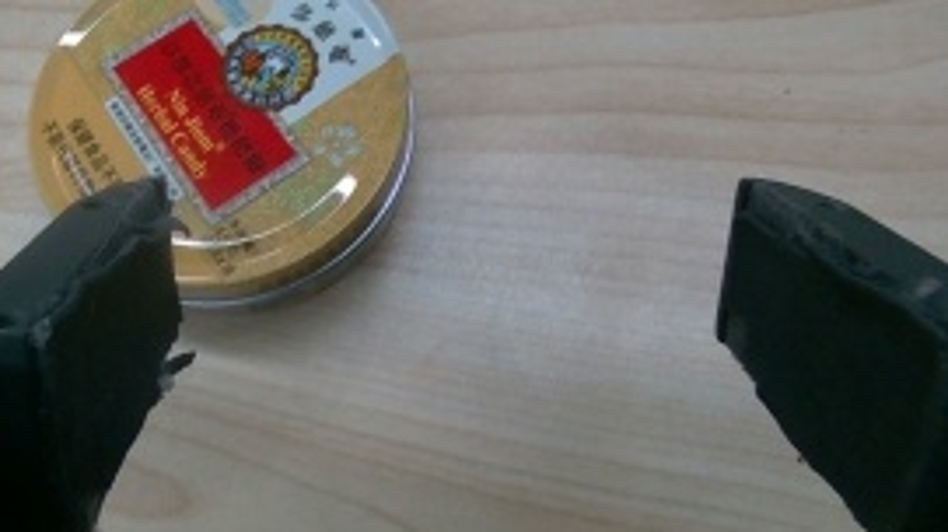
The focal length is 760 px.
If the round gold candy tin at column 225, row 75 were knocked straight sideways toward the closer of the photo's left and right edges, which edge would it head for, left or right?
left
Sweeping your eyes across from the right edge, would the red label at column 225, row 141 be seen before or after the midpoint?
after
